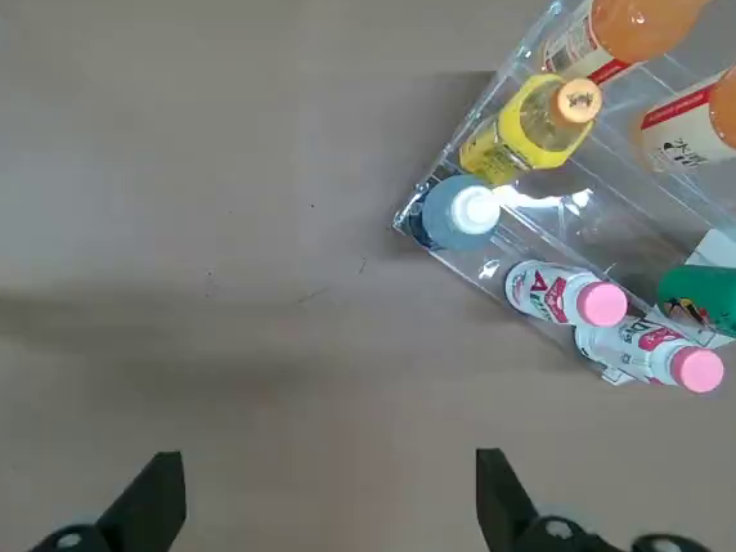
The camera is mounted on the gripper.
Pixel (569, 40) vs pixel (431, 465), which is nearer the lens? pixel (569, 40)
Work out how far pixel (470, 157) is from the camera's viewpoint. 493 mm
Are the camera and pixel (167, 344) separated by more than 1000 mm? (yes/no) no
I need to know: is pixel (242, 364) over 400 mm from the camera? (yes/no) yes
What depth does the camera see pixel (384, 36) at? 611 mm
